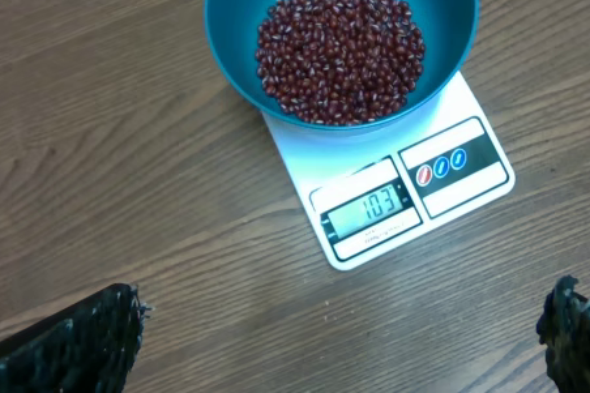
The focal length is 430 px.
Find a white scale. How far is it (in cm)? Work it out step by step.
Position in the image: (390, 179)
Edge pixels: (299, 196), (482, 110)
Size in pixels = √((482 − 299)² + (196 − 110)²) = 202 px
Real size ≈ 15.3 cm
Distance = focal length × real size ÷ size in pixels = 430 × 15.3 ÷ 202 = 32.6 cm
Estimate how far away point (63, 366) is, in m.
0.072
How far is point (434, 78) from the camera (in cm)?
29.6
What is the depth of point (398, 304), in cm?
31.1
